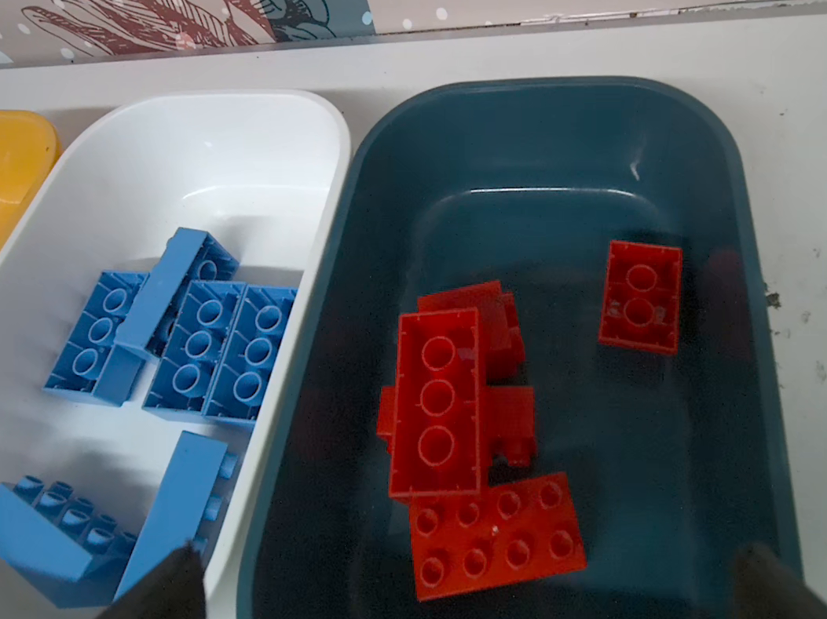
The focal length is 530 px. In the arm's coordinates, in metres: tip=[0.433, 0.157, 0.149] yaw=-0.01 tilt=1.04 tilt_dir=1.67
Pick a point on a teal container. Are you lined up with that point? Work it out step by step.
Teal container: at (499, 181)
Spot straight below the gripper: (524, 600)
Gap right in the picture ≈ -0.001 m
Gap up in the picture ≈ 0.184 m
Picture right, in the arm's axes = (cos(yaw), sin(yaw)) = (cos(-0.01), sin(-0.01)) = (1.000, -0.010)
Picture up, in the arm's axes = (-sin(yaw), cos(yaw)) = (0.010, 1.000)
Move = gap right × picture right + gap up × picture up = -0.001 × (1.000, -0.010) + 0.184 × (0.010, 1.000) = (0.001, 0.184) m
Target = tip + move = (0.433, 0.157) + (0.001, 0.184) = (0.434, 0.341) m
Distance to move = √(0.001² + 0.184²) = 0.184 m
Lined up (within 0.02 m)? 0.184 ≥ 0.02, so no
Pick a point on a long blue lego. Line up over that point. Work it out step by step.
Long blue lego: at (43, 527)
Spot straight below the gripper: (524, 600)
Gap right in the picture ≈ -0.192 m
Gap up in the picture ≈ 0.024 m
Picture right, in the arm's axes = (cos(yaw), sin(yaw)) = (cos(-0.01), sin(-0.01)) = (1.000, -0.010)
Picture up, in the arm's axes = (-sin(yaw), cos(yaw)) = (0.010, 1.000)
Move = gap right × picture right + gap up × picture up = -0.192 × (1.000, -0.010) + 0.024 × (0.010, 1.000) = (-0.192, 0.026) m
Target = tip + move = (0.433, 0.157) + (-0.192, 0.026) = (0.241, 0.183) m
Distance to move = √((-0.192)² + 0.026²) = 0.194 m
Already lined up (within 0.02 m)? 0.194 ≥ 0.02, so no
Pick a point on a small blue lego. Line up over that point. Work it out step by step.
Small blue lego: at (195, 260)
Spot straight below the gripper: (524, 600)
Gap right in the picture ≈ -0.160 m
Gap up in the picture ≈ 0.145 m
Picture right, in the arm's axes = (cos(yaw), sin(yaw)) = (cos(-0.01), sin(-0.01)) = (1.000, -0.010)
Picture up, in the arm's axes = (-sin(yaw), cos(yaw)) = (0.010, 1.000)
Move = gap right × picture right + gap up × picture up = -0.160 × (1.000, -0.010) + 0.145 × (0.010, 1.000) = (-0.159, 0.147) m
Target = tip + move = (0.433, 0.157) + (-0.159, 0.147) = (0.274, 0.304) m
Distance to move = √((-0.159)² + 0.147²) = 0.217 m
Already lined up (within 0.02 m)? 0.217 ≥ 0.02, so no
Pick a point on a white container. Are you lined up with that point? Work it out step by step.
White container: at (232, 165)
Spot straight below the gripper: (524, 600)
Gap right in the picture ≈ -0.158 m
Gap up in the picture ≈ 0.209 m
Picture right, in the arm's axes = (cos(yaw), sin(yaw)) = (cos(-0.01), sin(-0.01)) = (1.000, -0.010)
Picture up, in the arm's axes = (-sin(yaw), cos(yaw)) = (0.010, 1.000)
Move = gap right × picture right + gap up × picture up = -0.158 × (1.000, -0.010) + 0.209 × (0.010, 1.000) = (-0.156, 0.211) m
Target = tip + move = (0.433, 0.157) + (-0.156, 0.211) = (0.277, 0.368) m
Distance to move = √((-0.156)² + 0.211²) = 0.262 m
Lined up (within 0.02 m)? 0.262 ≥ 0.02, so no
